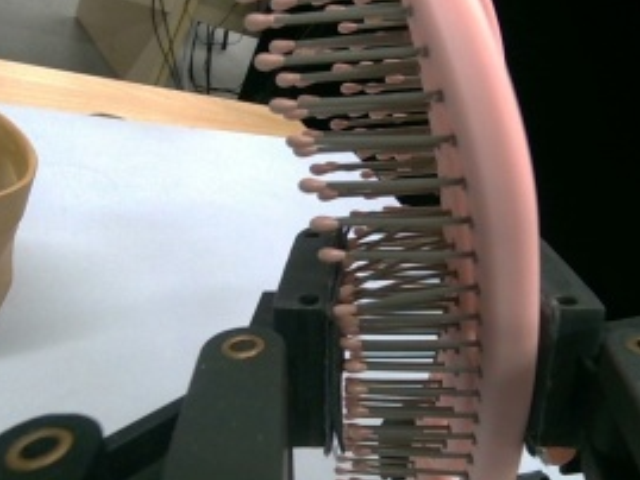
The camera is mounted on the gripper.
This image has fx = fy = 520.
Between the surface at (139, 376) and the surface at (162, 160), the one lying at greater depth is the surface at (162, 160).
Relative to the camera, the surface at (184, 181) sits at a depth of 15 in.
Going straight from the surface at (588, 345) to the surface at (229, 205) covers 13 in.
Measured point to point, the surface at (162, 160) and the surface at (565, 381) are 14 in apart.
